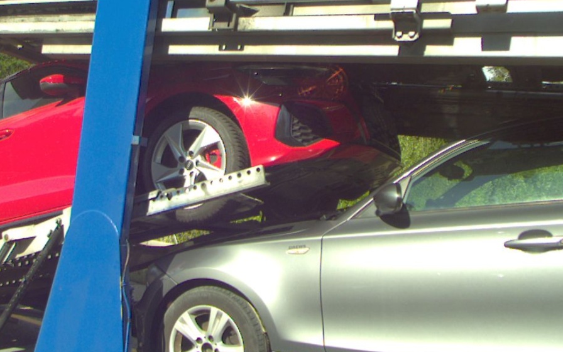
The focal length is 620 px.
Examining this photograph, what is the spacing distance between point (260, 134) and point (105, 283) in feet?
8.02

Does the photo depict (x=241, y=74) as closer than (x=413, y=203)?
No

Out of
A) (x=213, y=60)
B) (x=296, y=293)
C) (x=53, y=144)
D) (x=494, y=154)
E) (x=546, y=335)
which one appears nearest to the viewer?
(x=546, y=335)

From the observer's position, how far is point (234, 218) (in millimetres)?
3169

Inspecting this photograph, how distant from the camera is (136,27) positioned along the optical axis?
3036 mm

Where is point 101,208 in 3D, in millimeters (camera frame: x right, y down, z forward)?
(-1064, 181, 3548)

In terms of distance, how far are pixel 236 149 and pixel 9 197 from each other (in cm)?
169

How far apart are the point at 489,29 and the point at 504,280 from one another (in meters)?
1.13

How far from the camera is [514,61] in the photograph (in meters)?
2.59

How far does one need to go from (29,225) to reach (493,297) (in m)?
2.72

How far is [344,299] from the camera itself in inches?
113

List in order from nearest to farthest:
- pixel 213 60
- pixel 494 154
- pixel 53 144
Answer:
1. pixel 494 154
2. pixel 213 60
3. pixel 53 144

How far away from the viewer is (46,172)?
12.4 feet

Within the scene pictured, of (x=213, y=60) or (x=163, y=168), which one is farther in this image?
(x=213, y=60)

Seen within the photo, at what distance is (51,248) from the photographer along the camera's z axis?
3.39 m

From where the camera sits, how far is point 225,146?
128 inches

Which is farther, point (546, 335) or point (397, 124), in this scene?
point (397, 124)

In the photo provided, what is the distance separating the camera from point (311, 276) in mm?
2958

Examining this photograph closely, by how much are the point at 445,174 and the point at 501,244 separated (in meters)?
0.39

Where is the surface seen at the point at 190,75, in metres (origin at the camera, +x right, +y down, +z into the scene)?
(-0.50, -0.53, 3.38)

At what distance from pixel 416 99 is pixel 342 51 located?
211 centimetres

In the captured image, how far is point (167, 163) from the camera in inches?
116

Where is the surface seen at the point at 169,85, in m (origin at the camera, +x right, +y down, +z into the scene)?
(-0.54, -0.41, 2.92)
